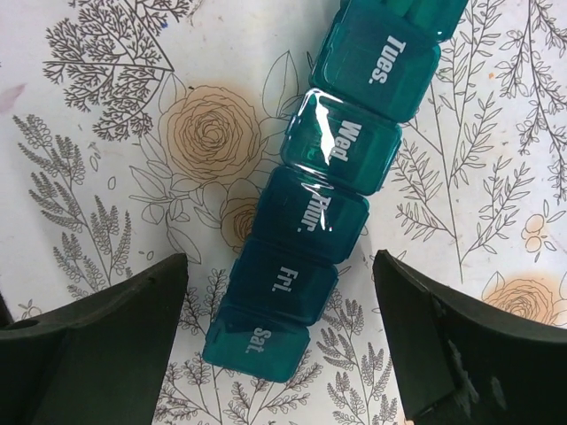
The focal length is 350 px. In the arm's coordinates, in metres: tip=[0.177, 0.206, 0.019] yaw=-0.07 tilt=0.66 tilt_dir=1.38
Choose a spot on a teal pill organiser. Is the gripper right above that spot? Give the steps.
Teal pill organiser: at (337, 142)
Spot straight below the gripper: (280, 261)
Gap right in the picture ≈ 0.019 m
Gap up in the picture ≈ 0.050 m
Picture right, in the arm's axes = (cos(yaw), sin(yaw)) = (cos(-0.07), sin(-0.07)) = (0.998, -0.070)
Picture up, in the arm's axes = (-sin(yaw), cos(yaw)) = (0.070, 0.998)
Move = gap right × picture right + gap up × picture up = 0.019 × (0.998, -0.070) + 0.050 × (0.070, 0.998) = (0.022, 0.049) m
Target = tip + move = (0.177, 0.206) + (0.022, 0.049) = (0.199, 0.255) m
Length of the move = √(0.022² + 0.049²) = 0.054 m
Lined up (within 0.02 m)? 0.054 ≥ 0.02, so no
